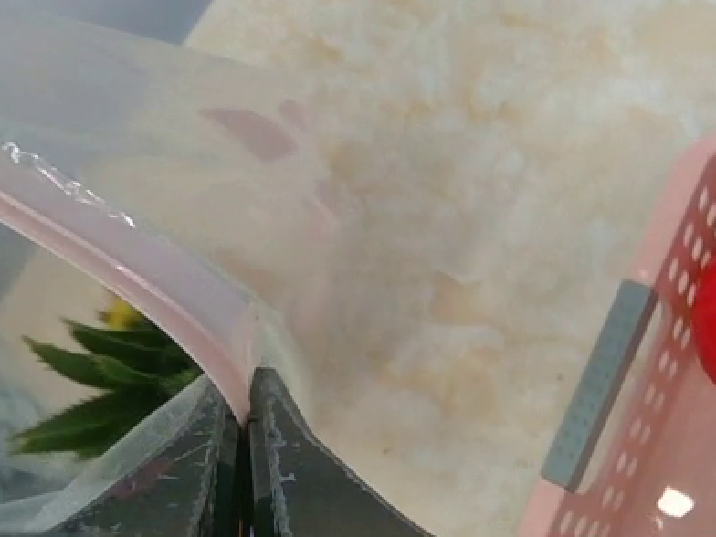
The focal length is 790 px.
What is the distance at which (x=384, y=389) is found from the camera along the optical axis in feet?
1.407

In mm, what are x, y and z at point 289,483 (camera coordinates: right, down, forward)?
(-8, 24, 89)

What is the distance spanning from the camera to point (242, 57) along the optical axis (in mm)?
569

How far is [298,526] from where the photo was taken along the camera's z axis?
77mm

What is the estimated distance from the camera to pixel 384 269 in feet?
1.487

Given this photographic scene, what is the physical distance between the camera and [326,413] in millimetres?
439

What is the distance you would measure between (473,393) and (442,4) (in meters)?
0.243

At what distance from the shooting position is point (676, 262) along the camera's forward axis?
1.003 feet

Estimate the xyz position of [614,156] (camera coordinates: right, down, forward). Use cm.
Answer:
(12.7, -5.6, 41.2)

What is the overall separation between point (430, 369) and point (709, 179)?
170mm

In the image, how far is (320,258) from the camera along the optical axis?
18.74 inches

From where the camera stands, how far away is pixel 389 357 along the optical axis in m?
0.433

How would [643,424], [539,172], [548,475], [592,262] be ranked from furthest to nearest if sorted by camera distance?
[539,172] → [592,262] → [643,424] → [548,475]

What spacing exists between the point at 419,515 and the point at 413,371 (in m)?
0.074

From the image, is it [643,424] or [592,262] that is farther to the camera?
[592,262]

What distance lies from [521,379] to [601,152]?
0.122 m

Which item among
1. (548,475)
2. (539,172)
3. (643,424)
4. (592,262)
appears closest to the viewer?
(548,475)

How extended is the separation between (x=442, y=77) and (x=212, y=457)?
0.409 meters

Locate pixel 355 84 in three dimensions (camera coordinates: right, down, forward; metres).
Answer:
(-0.003, -0.117, 0.509)

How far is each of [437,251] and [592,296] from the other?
87mm

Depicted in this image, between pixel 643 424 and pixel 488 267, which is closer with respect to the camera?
pixel 643 424

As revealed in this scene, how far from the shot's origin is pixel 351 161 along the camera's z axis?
49.0 centimetres
